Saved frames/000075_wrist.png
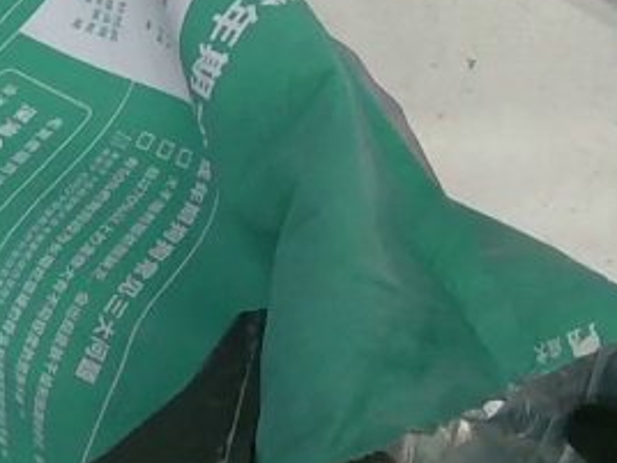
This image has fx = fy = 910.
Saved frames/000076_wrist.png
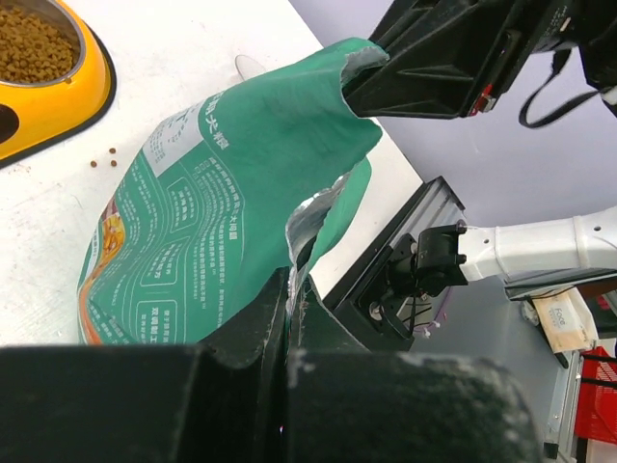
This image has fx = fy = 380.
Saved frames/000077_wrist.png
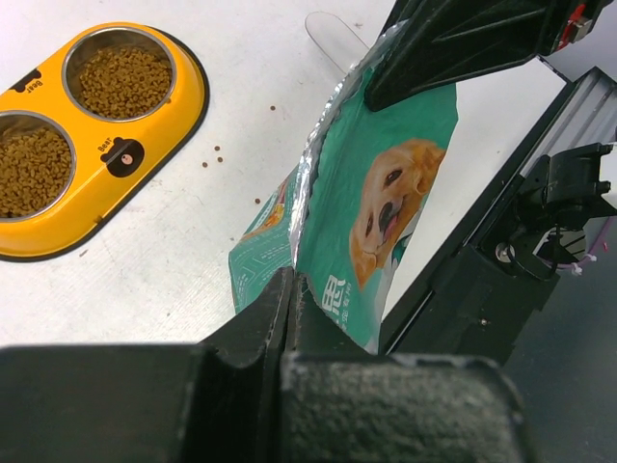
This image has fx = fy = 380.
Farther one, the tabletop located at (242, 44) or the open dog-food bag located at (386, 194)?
the tabletop
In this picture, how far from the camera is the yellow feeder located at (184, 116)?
502 millimetres
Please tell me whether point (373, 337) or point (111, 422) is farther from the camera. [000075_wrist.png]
point (111, 422)
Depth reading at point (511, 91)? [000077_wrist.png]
613 millimetres
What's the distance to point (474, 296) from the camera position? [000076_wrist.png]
764 millimetres
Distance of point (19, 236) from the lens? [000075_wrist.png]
179 millimetres
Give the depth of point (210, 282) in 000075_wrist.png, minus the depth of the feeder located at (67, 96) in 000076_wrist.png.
-249 millimetres
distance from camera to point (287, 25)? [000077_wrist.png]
581 millimetres
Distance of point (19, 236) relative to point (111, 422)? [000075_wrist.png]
42 millimetres
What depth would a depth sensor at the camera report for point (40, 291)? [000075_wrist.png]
175 millimetres
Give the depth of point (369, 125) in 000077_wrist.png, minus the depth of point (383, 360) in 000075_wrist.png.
82 millimetres
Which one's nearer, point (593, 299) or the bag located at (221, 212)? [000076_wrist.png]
the bag located at (221, 212)
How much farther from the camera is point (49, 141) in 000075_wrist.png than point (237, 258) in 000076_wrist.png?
27 millimetres
